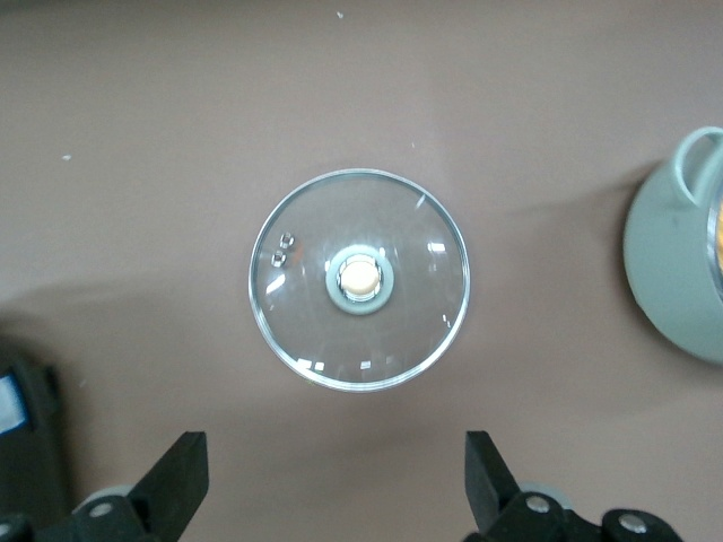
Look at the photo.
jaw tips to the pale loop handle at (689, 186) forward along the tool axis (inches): 9.6
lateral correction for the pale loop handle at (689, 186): right
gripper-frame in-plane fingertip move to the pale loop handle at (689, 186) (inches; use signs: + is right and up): 12.0, 4.8
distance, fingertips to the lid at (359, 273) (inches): 11.3
